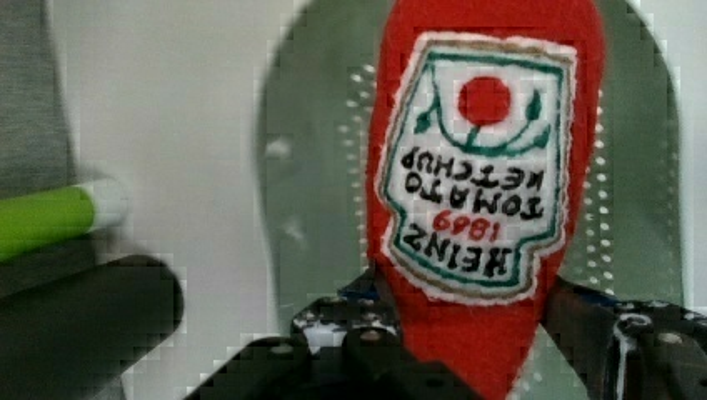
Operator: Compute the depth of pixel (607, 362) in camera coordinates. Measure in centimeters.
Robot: 12.3 centimeters.
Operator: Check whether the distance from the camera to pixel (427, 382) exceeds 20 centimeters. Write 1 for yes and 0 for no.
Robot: 0
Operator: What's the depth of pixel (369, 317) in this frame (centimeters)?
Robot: 12.3 centimeters.
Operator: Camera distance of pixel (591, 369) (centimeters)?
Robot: 13.2 centimeters.
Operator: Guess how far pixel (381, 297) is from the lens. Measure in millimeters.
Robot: 138 millimeters.
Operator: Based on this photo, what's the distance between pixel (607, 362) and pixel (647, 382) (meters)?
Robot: 0.021 meters.
